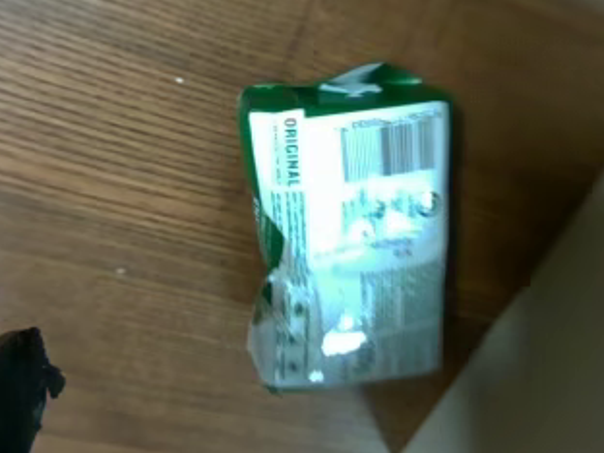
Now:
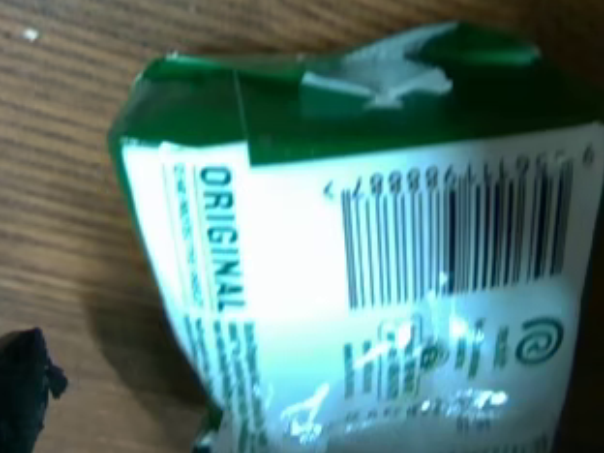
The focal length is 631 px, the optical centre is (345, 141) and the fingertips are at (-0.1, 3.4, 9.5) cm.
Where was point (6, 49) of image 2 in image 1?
[166, 88]
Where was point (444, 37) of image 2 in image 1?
[377, 70]
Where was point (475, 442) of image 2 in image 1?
[403, 261]
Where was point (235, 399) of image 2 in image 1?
[293, 234]
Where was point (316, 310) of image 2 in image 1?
[330, 182]
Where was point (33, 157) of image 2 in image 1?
[170, 145]
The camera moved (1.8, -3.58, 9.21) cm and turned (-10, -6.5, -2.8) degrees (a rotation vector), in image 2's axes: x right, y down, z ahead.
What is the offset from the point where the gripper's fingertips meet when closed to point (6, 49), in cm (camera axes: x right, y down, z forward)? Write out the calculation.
Match in image 1: (166, 88)
Lens distortion: small
Corrected for the turn = (166, 88) rotated by (10, 6.5, 2.8) degrees = (243, -30)
Parallax in x = 243 - 6 = 237 px
Pixels from centre = 243 - 345 = -102 px
Depth = (focal length * move right - pixels from centre * move ahead) / parallax = (631 * 1.8 - (-102) * 9.21) / 237 = (1135.8 - (-939.42)) / 237 = 2075.22 / 237 = 8.8 cm
Right of the camera = (x - centre x) * depth / focal length = (6 - 345) * 8.8 / 631 = -4.7 cm
Down from the camera = (y - centre y) * depth / focal length = (49 - 141) * 8.8 / 631 = -1.3 cm
From the fingertips = (right, down, depth) - fingertips = (-4.7, -1.3, 8.8) - (-0.1, 3.4, 9.5) = (-4.6, -4.7, -0.7) cm
Would the fingertips close on that exact spot? no
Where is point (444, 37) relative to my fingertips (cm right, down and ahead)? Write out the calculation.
Match in image 1: (377, 70)
Lens distortion: small
Corrected for the turn = (377, 70) rotated by (10, 6.5, 2.8) degrees = (459, -43)
Parallax in y = -43 - 37 = -80 px
Pixels from centre = -43 - 141 = -184 px
Depth = (focal length * move down - pixels from centre * move ahead) / parallax = (631 * (-3.58) - (-184) * 9.21) / (-80) = (-2258.98 - (-1694.64)) / (-80) = -564.34 / (-80) = 7.1 cm
Right of the camera = (x - centre x) * depth / focal length = (444 - 345) * 7.1 / 631 = 1.1 cm
Down from the camera = (y - centre y) * depth / focal length = (37 - 141) * 7.1 / 631 = -1.2 cm
From the fingertips = (right, down, depth) - fingertips = (1.1, -1.2, 7.1) - (-0.1, 3.4, 9.5) = (1.2, -4.6, -2.4) cm
Would the fingertips close on that exact spot? no
